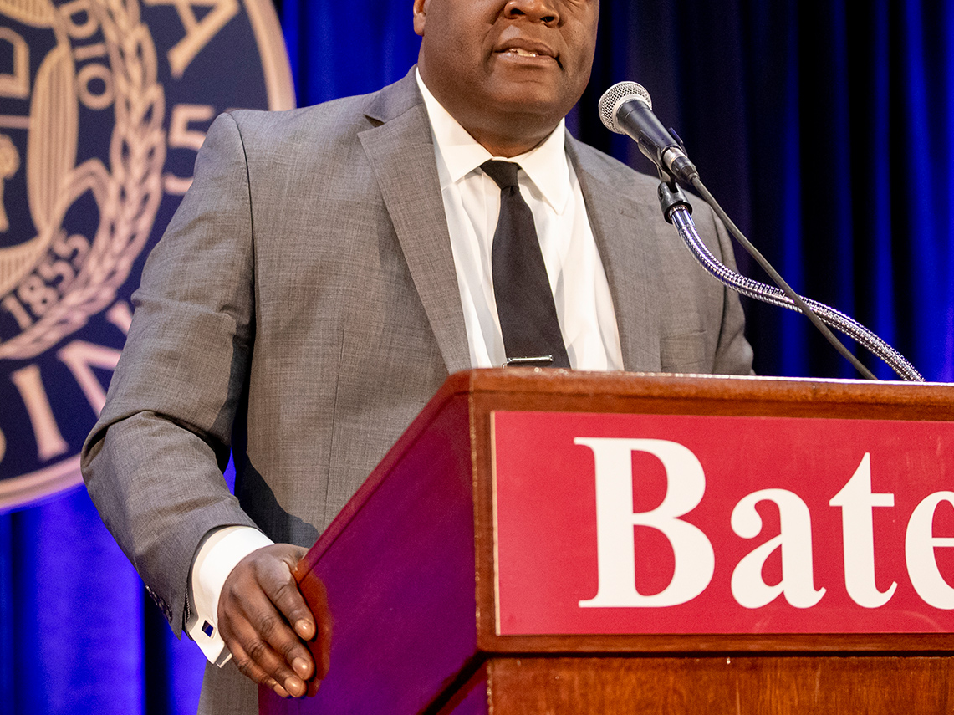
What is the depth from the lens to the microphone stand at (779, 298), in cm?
609.7
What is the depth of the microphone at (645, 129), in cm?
620.7
